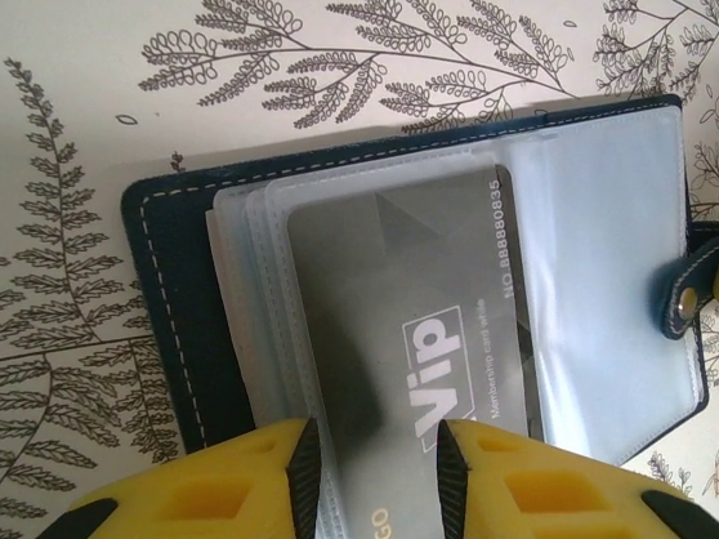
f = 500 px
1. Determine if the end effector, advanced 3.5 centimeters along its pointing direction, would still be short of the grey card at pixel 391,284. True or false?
False
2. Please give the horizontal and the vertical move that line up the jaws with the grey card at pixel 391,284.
0.3 centimeters to the right / 2.2 centimeters up
